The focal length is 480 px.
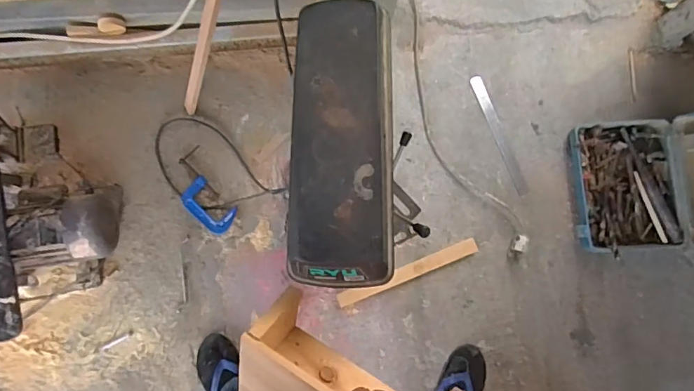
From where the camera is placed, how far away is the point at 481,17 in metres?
1.267

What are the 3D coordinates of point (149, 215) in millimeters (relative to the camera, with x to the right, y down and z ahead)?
(-483, 50, 1167)

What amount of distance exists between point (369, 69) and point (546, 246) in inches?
32.78

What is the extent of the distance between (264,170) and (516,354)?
76.9cm

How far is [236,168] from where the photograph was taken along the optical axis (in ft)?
3.858

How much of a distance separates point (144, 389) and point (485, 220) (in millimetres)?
915

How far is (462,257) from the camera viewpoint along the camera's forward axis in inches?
47.17

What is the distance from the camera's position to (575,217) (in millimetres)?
1225

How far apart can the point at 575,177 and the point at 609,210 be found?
0.120 meters

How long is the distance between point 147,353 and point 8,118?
0.637 meters

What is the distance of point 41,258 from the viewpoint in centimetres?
99.3

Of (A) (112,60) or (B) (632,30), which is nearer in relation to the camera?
(A) (112,60)

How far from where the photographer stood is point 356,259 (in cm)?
60.9

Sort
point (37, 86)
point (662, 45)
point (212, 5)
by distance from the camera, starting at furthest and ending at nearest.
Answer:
1. point (662, 45)
2. point (37, 86)
3. point (212, 5)

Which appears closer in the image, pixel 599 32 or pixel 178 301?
pixel 178 301

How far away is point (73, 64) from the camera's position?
44.95 inches

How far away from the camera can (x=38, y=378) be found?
43.46 inches

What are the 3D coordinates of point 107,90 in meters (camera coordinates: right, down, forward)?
(-0.587, -0.257, 1.167)

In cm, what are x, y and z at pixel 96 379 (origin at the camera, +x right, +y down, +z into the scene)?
(-58.4, 42.8, 111.7)

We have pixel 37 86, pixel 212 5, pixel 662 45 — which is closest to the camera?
pixel 212 5

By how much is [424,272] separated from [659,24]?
2.974ft

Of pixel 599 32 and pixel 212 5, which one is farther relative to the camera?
pixel 599 32

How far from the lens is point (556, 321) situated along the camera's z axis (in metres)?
1.228
